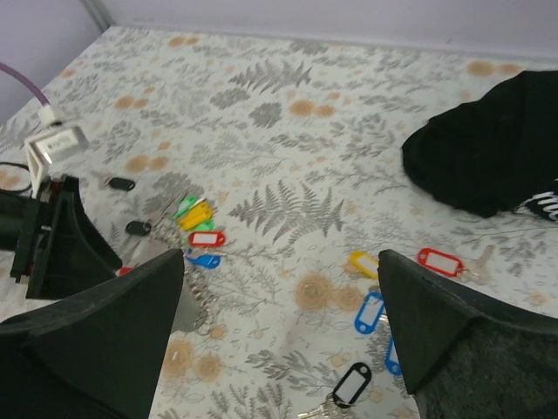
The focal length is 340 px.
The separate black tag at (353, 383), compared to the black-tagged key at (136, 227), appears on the right side in the image.
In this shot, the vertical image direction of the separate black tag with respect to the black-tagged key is down.
